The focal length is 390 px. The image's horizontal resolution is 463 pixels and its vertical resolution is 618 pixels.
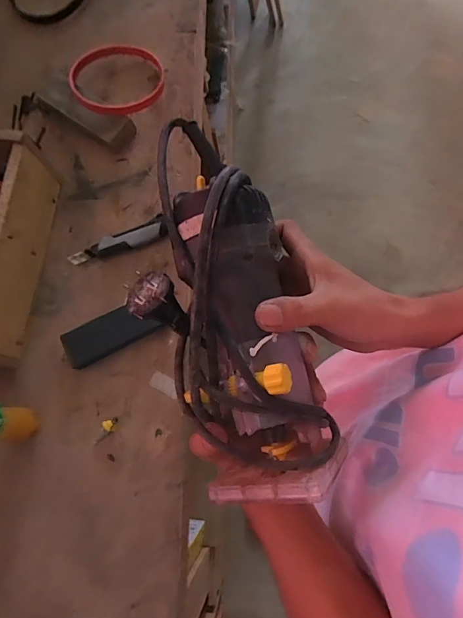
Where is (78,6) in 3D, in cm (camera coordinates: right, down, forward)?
(-27.9, -55.4, 78.9)

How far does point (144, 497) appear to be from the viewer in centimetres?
55.7

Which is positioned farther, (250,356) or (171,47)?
(171,47)

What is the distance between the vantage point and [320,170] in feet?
5.21

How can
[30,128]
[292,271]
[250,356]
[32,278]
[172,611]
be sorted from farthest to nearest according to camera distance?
1. [30,128]
2. [32,278]
3. [172,611]
4. [292,271]
5. [250,356]

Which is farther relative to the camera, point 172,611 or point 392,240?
point 392,240

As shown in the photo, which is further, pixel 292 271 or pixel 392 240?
pixel 392 240

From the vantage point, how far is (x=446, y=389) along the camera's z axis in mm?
279

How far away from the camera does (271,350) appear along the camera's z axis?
26.8cm

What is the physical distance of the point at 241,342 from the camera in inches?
10.47

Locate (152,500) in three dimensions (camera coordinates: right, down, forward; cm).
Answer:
(-11.3, 27.6, 55.5)

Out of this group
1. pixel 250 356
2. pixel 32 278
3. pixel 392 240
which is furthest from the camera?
pixel 392 240

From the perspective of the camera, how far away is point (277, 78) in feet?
5.54

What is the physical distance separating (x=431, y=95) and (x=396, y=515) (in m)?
1.86

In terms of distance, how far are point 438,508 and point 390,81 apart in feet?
6.25

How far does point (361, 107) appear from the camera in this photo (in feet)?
5.45

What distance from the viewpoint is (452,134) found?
62.00 inches

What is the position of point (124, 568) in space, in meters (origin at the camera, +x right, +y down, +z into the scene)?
(-0.147, 0.363, 0.533)

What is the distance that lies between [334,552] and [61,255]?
595 mm

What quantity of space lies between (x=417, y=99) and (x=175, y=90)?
1.34 meters

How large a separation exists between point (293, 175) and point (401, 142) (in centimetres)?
46.7

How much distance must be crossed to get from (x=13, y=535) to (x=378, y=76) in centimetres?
196.8

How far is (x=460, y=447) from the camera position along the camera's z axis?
24.4cm
